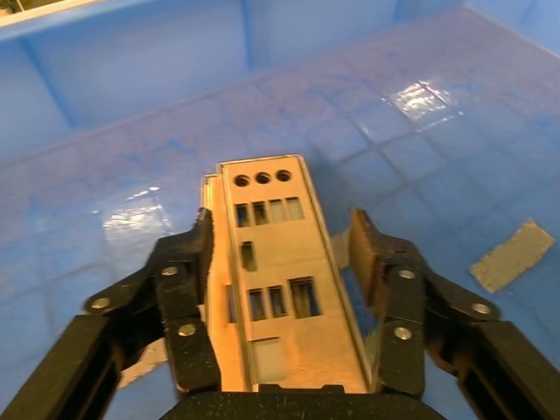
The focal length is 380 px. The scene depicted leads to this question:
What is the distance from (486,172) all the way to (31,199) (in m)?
0.25

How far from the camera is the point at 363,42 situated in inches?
11.26

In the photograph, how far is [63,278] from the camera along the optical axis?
178 millimetres

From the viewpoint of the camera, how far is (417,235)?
19.0 cm

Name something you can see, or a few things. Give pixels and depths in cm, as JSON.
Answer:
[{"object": "top plate", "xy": [277, 270], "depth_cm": 15.5}]

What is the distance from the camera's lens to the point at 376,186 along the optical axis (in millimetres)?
208

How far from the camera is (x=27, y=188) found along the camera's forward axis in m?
0.21

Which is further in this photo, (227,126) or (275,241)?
(227,126)

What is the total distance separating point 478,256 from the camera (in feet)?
0.60

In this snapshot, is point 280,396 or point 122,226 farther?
point 122,226

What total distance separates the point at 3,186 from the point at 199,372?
199 millimetres

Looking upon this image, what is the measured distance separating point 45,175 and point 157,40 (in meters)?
0.10

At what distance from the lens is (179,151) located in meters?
0.23

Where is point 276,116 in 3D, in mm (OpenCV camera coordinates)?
(-2, -59, 241)

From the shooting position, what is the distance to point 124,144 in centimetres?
22.9

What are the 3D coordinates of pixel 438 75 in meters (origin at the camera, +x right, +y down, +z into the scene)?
(0.107, -0.091, 0.263)

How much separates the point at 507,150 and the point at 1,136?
29.0 centimetres

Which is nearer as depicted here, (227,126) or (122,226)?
(122,226)
